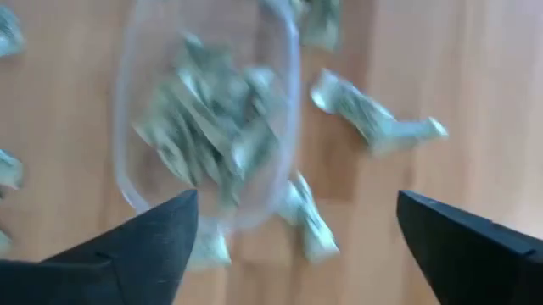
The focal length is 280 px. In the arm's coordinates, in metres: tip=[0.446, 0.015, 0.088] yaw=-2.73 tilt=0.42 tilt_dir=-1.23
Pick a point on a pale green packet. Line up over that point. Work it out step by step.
Pale green packet: pixel (391, 135)
Going straight down, the gripper lands at: (285, 186)
Offset right in the picture ≈ 0.076 m
Offset up in the picture ≈ 0.037 m
Picture right, in the arm's axes = (cos(yaw), sin(yaw)) = (cos(-2.73), sin(-2.73)) = (-0.916, -0.400)
Picture up, in the arm's axes = (-sin(yaw), cos(yaw)) = (0.400, -0.916)
Move = offset right × picture right + offset up × picture up = 0.076 × (-0.916, -0.400) + 0.037 × (0.400, -0.916) = (-0.055, -0.064) m
Target = tip + move = (0.446, 0.015) + (-0.055, -0.064) = (0.391, -0.049) m
Distance to move = √((-0.055)² + (-0.064)²) = 0.084 m
Already lined up (within 0.02 m)? 0.084 ≥ 0.02, so no
